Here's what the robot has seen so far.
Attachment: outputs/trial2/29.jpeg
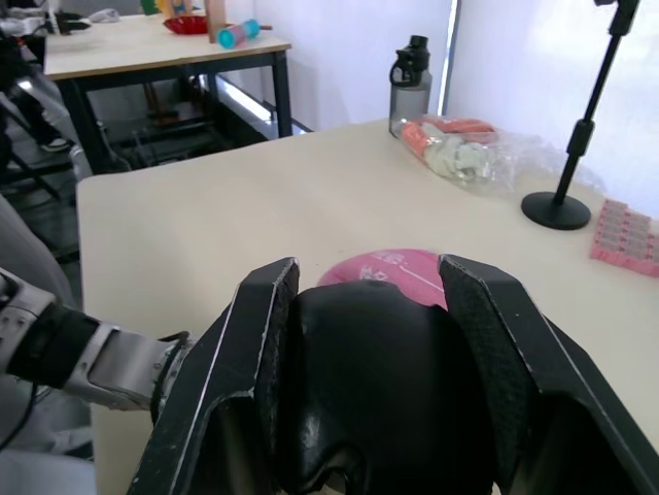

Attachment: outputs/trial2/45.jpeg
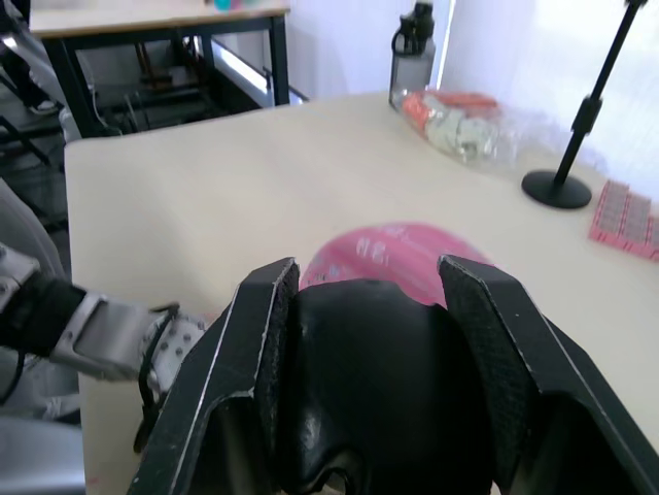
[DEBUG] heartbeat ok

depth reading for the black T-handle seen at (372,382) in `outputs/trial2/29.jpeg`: 0.068 m
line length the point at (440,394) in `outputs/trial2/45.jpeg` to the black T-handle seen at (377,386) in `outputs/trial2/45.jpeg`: 0.011 m
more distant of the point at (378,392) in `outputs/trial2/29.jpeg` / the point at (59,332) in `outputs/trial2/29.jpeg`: the point at (59,332) in `outputs/trial2/29.jpeg`
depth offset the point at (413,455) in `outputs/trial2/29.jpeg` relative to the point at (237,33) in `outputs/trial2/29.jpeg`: -1.452 m
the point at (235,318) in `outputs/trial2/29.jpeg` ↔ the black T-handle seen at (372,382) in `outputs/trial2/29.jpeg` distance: 0.026 m
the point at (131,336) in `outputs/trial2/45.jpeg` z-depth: 0.320 m
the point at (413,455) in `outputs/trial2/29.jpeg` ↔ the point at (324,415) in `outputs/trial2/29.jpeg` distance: 0.015 m
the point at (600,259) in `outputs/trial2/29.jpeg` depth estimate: 0.557 m
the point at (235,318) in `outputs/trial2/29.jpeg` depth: 0.069 m
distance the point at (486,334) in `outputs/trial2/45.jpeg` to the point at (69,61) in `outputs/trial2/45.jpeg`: 1.571 m
